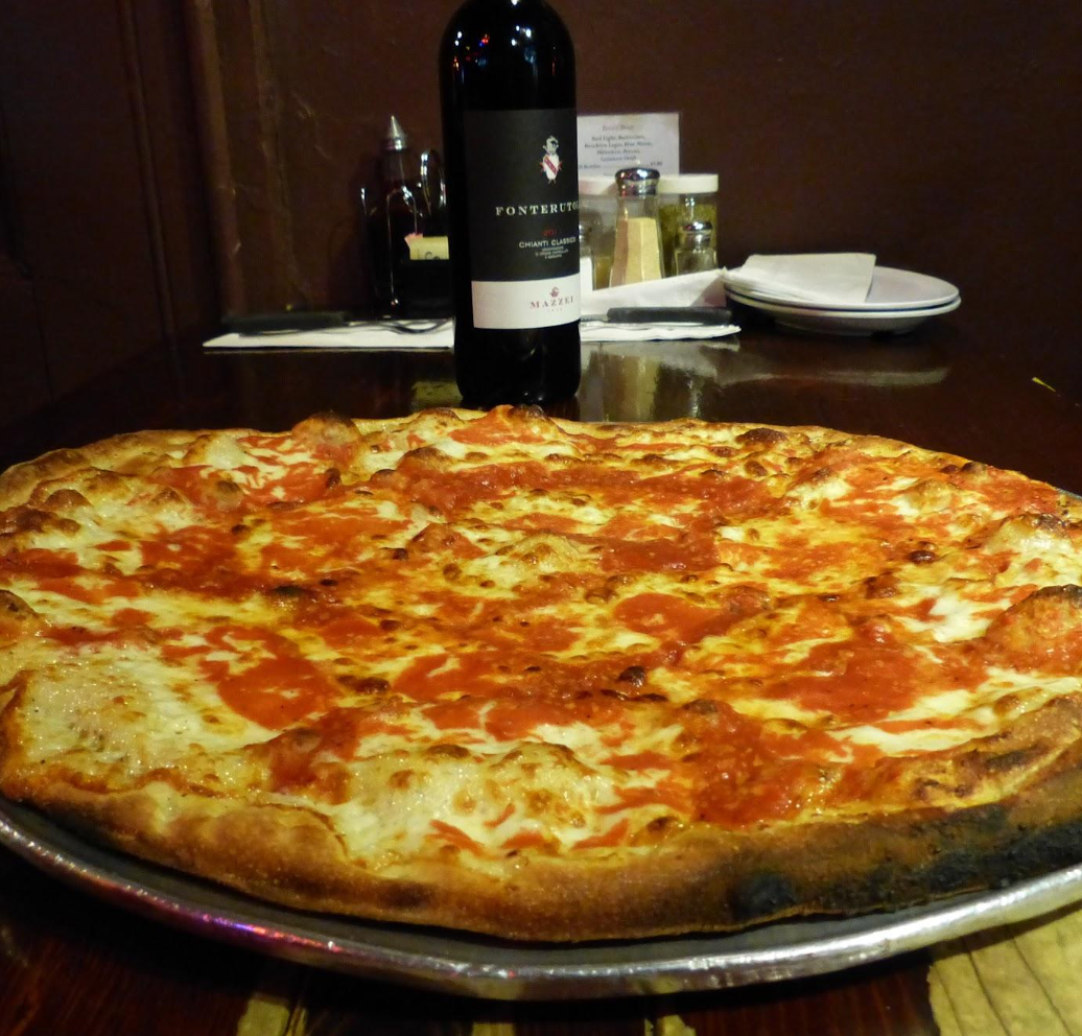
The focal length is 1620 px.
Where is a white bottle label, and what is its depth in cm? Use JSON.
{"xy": [526, 303], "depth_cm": 109.3}
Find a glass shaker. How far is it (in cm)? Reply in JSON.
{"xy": [636, 229], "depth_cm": 144.8}
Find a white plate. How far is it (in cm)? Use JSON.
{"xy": [845, 316], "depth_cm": 134.4}
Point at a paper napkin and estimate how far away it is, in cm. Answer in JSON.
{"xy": [806, 277], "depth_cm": 142.1}
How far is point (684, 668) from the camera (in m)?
0.817
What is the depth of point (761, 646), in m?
0.829
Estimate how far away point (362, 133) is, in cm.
160.2
